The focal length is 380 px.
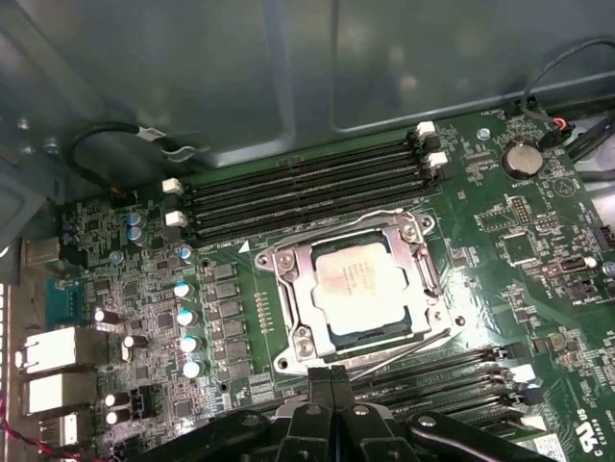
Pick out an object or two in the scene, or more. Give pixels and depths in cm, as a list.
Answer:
- green board (538, 318): 19.7 cm
- cpu cover (428, 279): 20.1 cm

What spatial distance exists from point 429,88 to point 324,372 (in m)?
0.16

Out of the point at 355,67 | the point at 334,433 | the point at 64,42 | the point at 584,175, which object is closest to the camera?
the point at 334,433

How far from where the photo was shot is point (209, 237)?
0.21 m

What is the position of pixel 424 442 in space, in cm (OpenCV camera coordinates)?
(3.2, 5.6, 10.2)

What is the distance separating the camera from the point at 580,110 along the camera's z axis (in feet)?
0.82

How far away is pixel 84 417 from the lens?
0.18 m

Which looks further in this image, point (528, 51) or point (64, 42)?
point (528, 51)

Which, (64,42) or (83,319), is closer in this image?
(64,42)

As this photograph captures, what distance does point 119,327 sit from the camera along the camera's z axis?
204 mm

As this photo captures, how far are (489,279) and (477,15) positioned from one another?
5.05 inches

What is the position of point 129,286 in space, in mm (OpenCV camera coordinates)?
(-97, 28, 210)

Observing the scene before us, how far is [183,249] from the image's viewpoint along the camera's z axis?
20.8 cm

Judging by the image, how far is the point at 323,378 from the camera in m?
0.14

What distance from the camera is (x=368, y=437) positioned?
0.318 ft

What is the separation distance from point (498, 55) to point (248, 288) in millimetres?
178

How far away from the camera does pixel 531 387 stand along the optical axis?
0.17m

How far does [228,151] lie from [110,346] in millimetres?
125
